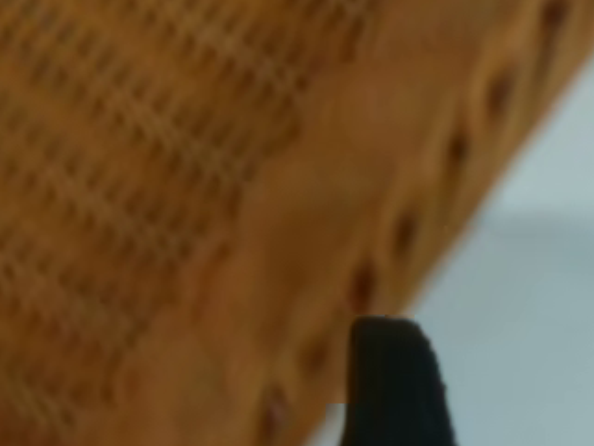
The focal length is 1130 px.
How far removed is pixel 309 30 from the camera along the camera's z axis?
258 mm

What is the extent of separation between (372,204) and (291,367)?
29 millimetres

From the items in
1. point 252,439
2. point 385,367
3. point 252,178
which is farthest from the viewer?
point 252,178

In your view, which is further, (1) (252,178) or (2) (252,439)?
(1) (252,178)

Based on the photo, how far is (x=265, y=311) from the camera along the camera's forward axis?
0.196 m

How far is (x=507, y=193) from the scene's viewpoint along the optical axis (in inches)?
10.61

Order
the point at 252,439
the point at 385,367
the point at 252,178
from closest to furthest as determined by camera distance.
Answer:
the point at 385,367 → the point at 252,439 → the point at 252,178

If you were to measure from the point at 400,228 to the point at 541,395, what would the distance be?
10.3 centimetres

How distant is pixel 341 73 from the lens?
252 millimetres

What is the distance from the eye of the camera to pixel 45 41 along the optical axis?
26.2 cm

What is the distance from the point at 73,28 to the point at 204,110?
37 mm

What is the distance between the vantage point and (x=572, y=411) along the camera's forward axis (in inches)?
10.52

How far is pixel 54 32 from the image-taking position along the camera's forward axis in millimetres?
262

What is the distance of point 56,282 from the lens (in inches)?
10.26

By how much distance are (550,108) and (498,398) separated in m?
0.106

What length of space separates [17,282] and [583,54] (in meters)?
0.141

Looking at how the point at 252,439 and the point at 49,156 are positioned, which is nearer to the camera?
the point at 252,439

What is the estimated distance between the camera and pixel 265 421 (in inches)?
7.06

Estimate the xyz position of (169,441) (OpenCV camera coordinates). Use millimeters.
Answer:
(-22, 38, 197)

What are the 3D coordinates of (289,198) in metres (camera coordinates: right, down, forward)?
(-0.001, -0.005, 0.230)

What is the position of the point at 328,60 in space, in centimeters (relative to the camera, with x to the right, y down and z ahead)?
(0.7, -3.7, 25.8)

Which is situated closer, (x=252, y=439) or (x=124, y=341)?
(x=252, y=439)
